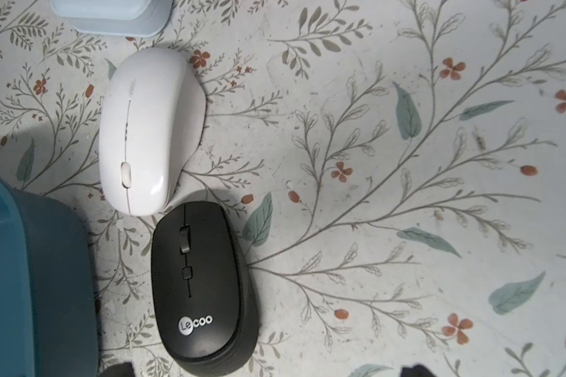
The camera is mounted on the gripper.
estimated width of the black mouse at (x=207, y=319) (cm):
5.9
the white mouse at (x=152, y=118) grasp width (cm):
6.6
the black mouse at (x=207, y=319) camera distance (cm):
19.3
